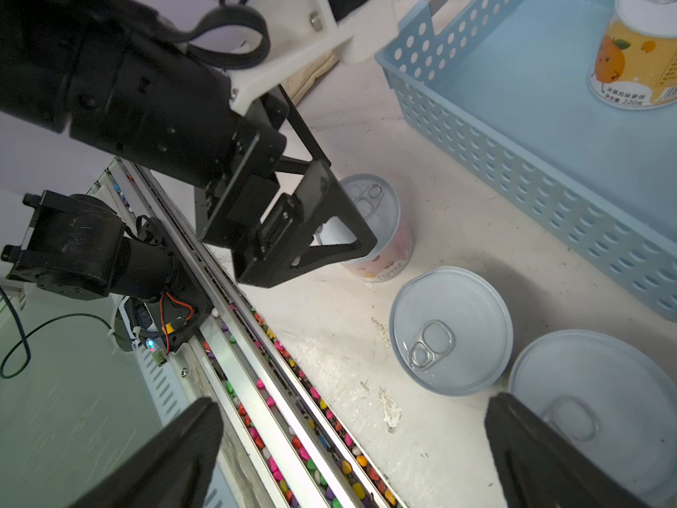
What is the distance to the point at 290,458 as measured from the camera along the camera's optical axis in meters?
0.263

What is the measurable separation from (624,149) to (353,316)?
0.260 metres

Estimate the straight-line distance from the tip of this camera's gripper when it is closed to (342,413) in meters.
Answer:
0.177

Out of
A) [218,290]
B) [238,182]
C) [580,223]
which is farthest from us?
[218,290]

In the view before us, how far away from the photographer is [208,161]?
0.138 meters

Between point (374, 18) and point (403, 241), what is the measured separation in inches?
5.72

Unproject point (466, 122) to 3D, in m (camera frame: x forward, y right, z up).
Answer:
(0.195, 0.090, 0.086)

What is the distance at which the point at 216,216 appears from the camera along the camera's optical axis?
13.4cm

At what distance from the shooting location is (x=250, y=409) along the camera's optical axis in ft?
0.964

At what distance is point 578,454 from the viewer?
0.064m

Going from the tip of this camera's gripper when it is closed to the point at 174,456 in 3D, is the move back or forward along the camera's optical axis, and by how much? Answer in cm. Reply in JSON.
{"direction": "back", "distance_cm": 1.9}

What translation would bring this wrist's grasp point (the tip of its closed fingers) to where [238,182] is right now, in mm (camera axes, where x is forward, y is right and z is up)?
(31, -49, 78)

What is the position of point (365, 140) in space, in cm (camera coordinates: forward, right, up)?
(32.9, 3.3, 12.4)

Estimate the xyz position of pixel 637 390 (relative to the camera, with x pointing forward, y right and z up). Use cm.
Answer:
(13.8, 15.0, -6.4)

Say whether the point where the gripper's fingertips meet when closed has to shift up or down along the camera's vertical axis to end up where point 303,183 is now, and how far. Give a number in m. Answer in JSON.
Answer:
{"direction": "up", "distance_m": 0.081}

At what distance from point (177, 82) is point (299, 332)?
0.224 meters

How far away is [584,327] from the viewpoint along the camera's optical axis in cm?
20.0

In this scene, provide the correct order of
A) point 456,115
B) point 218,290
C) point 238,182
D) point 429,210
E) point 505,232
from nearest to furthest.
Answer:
point 238,182 < point 456,115 < point 505,232 < point 429,210 < point 218,290

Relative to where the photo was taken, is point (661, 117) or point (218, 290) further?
point (218, 290)

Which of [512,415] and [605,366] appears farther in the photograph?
[605,366]

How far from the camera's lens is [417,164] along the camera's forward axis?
0.960 ft

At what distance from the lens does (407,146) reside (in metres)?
0.305

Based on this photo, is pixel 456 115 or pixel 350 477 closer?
pixel 456 115

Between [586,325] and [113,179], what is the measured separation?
0.714 metres

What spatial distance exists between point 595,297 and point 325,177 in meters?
0.217

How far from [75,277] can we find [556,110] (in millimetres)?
471

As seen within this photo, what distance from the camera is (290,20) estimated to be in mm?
131
